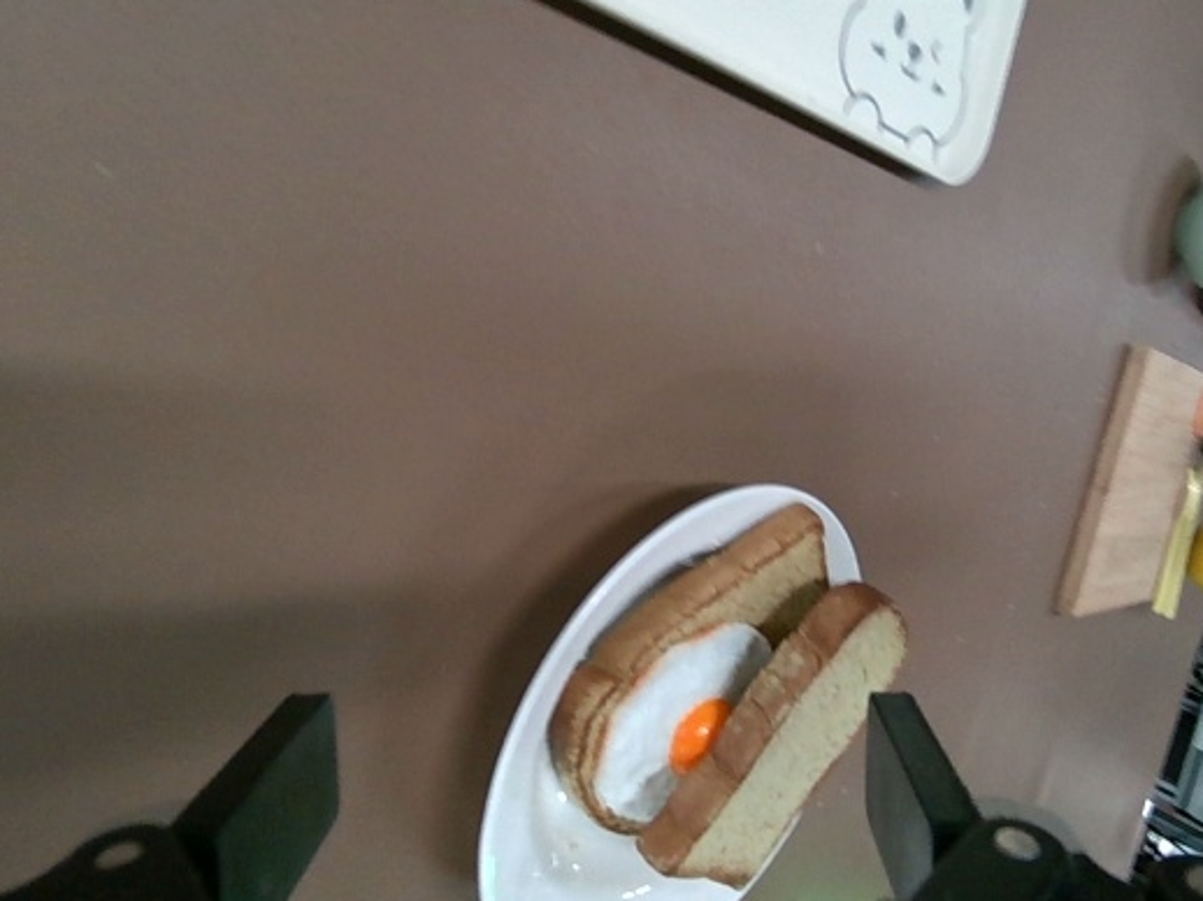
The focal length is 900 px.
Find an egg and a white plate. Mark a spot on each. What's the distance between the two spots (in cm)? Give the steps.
Egg: pixel (670, 716), depth ≈ 35.1 cm
White plate: pixel (546, 862), depth ≈ 34.3 cm
Difference in the image plane ≈ 7.1 cm
Depth difference = 35.1 - 34.3 = 0.8 cm
Total distance = sqrt(difference in the image plane^2 + depth difference^2) = sqrt(7.1^2 + 0.8^2) = 7.1 cm
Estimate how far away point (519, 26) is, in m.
0.28
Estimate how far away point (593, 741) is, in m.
0.33
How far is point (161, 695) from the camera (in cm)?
24.7
